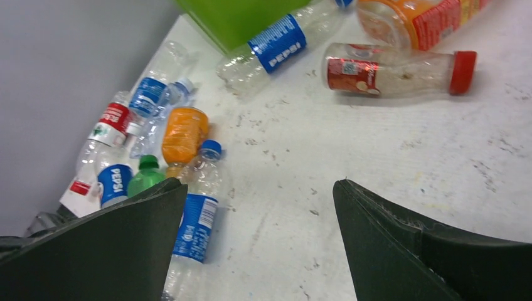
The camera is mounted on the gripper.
fingertip plane to the bottle at x=305, y=27 - 31.9 cm
the bottle at x=305, y=27 lateral offset from jaws - right 6.6 cm
